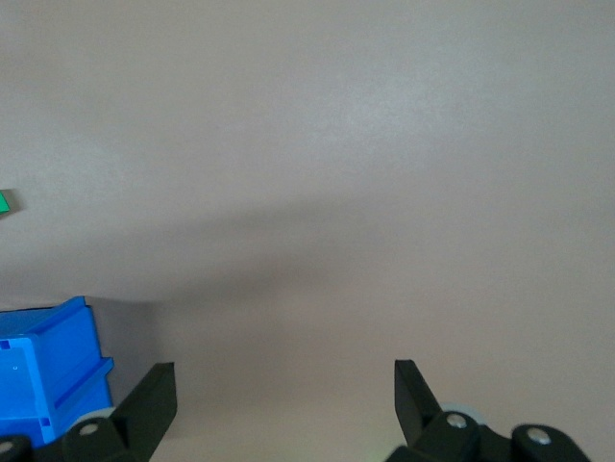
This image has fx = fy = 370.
Roughly how far is pixel (73,393) from the green cube at (4,202) in the actual scene, in inches? A rough figure will do. Digits only.
13
Measure pixel (247,333) to pixel (72,201), straight line. Use inches. A rough figure will do. Digits only.
14
Which object has the greater depth, pixel (184,43) or pixel (247,333)?
pixel (247,333)
Need depth of pixel (293,388) from the camera. Use inches. A rough figure will do. Digits only.
25
How much farther into the scene does pixel (277,405) lie than pixel (73,393), in inches? A rough figure will do. Digits only.
4
distance camera the green cube at (4,202)
Use inches. A rough figure will do. Digits only.
23
Estimate the distance that separates pixel (277,405) and pixel (293,388). Use inches. A rough figure will do. Digits only.
2
